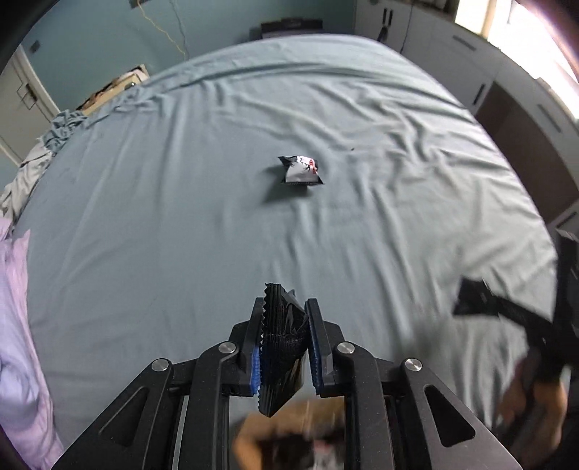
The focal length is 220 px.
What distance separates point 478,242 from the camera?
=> Approximately 25.8cm
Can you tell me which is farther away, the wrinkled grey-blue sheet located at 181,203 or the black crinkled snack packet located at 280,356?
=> The wrinkled grey-blue sheet
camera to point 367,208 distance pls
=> Approximately 28.7cm
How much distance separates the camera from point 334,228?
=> Approximately 27.9cm
